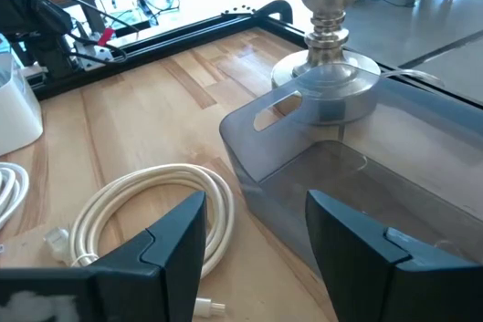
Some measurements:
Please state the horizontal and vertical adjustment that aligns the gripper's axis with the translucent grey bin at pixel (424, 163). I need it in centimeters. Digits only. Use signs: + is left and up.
[-16.6, -4.6]

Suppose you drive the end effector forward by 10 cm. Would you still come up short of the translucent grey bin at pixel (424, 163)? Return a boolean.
True

